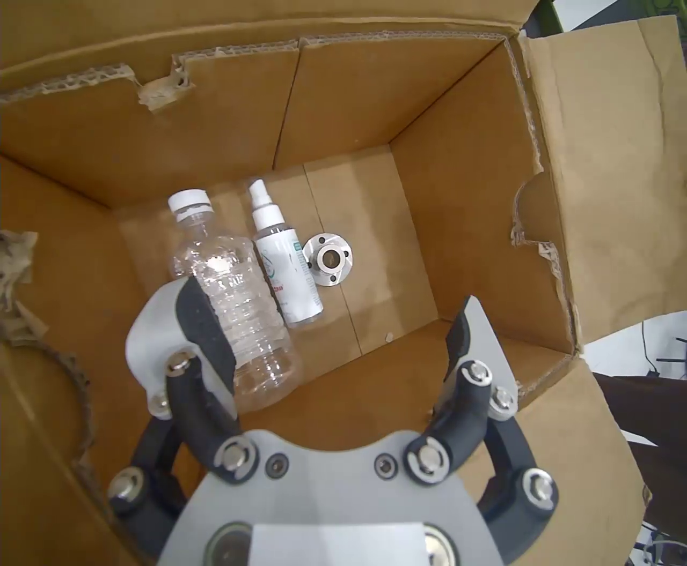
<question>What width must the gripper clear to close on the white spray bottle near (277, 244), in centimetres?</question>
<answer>3.7 cm</answer>
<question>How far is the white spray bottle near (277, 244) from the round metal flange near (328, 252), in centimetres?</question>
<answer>5.9 cm</answer>
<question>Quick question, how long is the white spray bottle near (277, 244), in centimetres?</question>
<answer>13.5 cm</answer>
